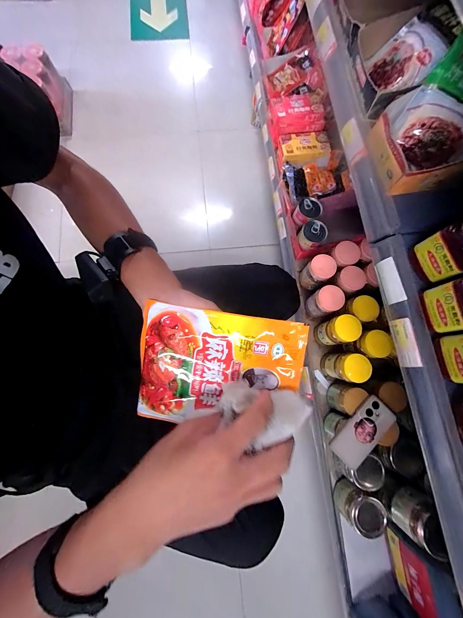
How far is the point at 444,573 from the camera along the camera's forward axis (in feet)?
1.429

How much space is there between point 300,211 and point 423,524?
0.799m

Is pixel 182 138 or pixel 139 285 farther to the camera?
pixel 182 138

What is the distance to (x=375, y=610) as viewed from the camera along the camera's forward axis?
1.822ft

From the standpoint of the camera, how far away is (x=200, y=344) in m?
0.258

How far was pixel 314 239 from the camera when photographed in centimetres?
70.4

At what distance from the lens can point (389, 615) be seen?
53.9 cm

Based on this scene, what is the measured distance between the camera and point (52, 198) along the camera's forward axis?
2.548ft

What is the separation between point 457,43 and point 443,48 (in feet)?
0.088

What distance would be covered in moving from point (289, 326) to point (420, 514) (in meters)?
0.589

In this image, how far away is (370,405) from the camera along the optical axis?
1.892 ft

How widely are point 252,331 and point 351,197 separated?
2.372ft

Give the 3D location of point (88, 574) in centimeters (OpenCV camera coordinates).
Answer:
(-10.5, 19.4, 17.2)

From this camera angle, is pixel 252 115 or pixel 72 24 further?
pixel 72 24

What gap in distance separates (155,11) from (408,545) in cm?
250.2

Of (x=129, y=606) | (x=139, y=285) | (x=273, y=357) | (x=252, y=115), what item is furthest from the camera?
(x=252, y=115)

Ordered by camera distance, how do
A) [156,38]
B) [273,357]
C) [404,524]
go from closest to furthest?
[273,357], [404,524], [156,38]

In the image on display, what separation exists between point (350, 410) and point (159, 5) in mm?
2223

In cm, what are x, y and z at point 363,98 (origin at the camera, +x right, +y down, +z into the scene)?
(25.4, -40.3, 44.9)

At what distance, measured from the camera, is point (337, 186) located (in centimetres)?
76.7

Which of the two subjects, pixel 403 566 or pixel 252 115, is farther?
pixel 252 115

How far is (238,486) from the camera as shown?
17.5 cm

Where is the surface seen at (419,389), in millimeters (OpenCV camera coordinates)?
(302, 129, 375)
